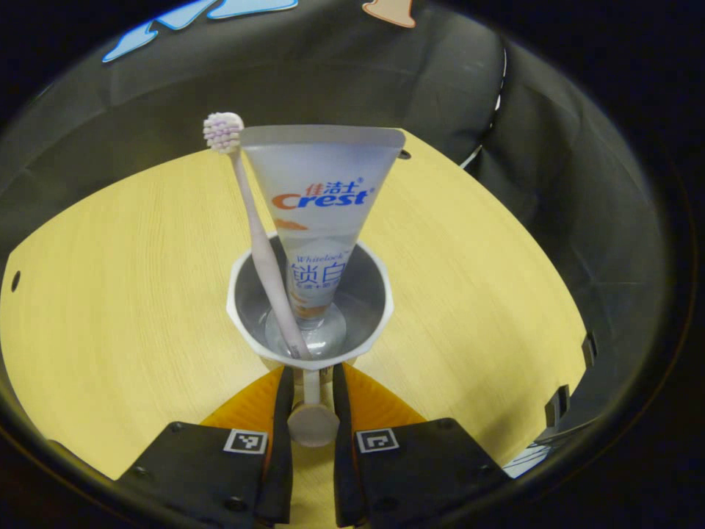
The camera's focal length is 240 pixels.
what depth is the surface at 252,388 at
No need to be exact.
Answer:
10 cm, roughly.
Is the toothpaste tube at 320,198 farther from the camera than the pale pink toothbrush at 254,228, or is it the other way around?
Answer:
It would be the pale pink toothbrush.
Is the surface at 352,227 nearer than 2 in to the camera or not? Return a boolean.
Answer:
False
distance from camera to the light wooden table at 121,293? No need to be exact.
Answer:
18 cm from the camera.
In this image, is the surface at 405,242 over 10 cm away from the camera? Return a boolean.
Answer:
True
